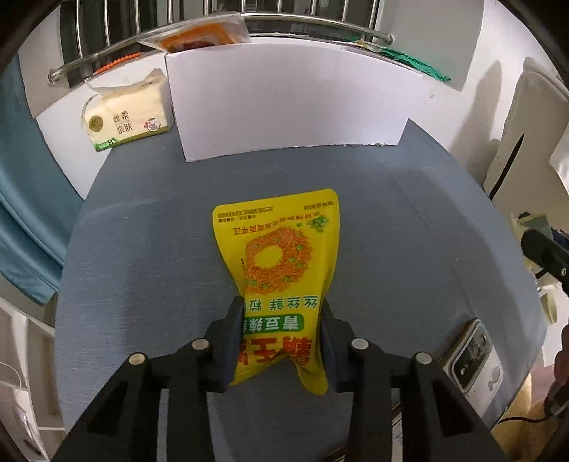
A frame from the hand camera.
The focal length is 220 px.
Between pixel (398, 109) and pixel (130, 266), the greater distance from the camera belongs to pixel (398, 109).
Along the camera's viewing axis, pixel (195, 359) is 68 mm out.
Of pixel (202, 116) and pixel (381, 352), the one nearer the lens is pixel (381, 352).
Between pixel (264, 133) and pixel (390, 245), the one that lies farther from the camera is pixel (264, 133).
